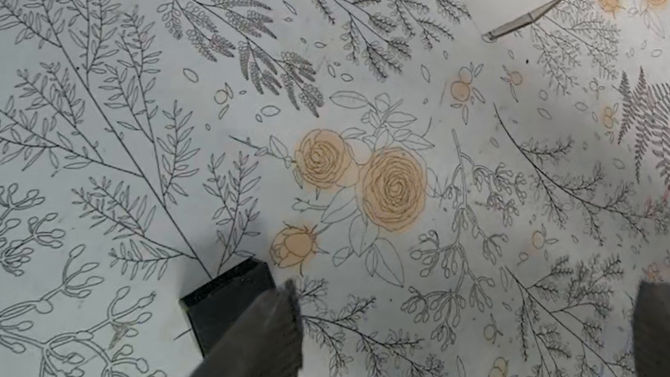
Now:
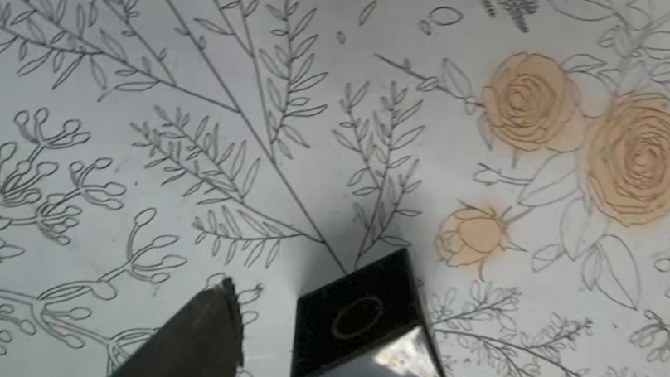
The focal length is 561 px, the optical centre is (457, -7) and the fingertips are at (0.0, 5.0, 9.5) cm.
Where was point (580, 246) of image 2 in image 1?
[363, 247]
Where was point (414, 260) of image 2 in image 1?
[256, 265]
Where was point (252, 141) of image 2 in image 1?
[151, 194]
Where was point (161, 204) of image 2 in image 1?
[88, 241]
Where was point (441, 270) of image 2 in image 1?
[275, 271]
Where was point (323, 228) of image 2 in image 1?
[196, 248]
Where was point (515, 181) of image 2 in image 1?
[318, 207]
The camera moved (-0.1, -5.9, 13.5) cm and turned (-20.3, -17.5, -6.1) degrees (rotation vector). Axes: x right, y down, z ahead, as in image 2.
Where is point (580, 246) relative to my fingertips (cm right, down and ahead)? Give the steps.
Same point in image 1: (363, 247)
Lens distortion: small
Corrected for the turn = (363, 247) rotated by (20.3, 17.5, 6.1) degrees = (524, 29)
Parallax in y = 29 - 246 = -217 px
Pixels from centre = 29 - (-7) = 36 px
Depth = (focal length * move down - pixels from centre * move ahead) / parallax = (561 * (-5.9) - 36 * 13.5) / (-217) = (-3309.9 - 486) / (-217) = -3795.9 / (-217) = 17.5 cm
Right of the camera ≈ 3.9 cm
Down from the camera ≈ 7.4 cm
Offset = (right, down, depth) - fingertips = (3.9, 7.4, 17.5) - (0.0, 5.0, 9.5) = (3.9, 2.4, 8.0) cm
Between the fingers? no
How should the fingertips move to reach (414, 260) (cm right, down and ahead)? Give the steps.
Same point in image 1: (256, 265)
Lens distortion: small
Corrected for the turn = (256, 265) rotated by (20.3, 17.5, 6.1) degrees = (432, 28)
Parallax in y = 28 - 260 = -232 px
Pixels from centre = 28 - (-7) = 35 px
Depth = (focal length * move down - pixels from centre * move ahead) / parallax = (561 * (-5.9) - 35 * 13.5) / (-232) = (-3309.9 - 472.5) / (-232) = -3782.4 / (-232) = 16.3 cm
Right of the camera ≈ -1.3 cm
Down from the camera ≈ 7.3 cm
Offset = (right, down, depth) - fingertips = (-1.3, 7.3, 16.3) - (0.0, 5.0, 9.5) = (-1.3, 2.3, 6.8) cm
Between the fingers? no
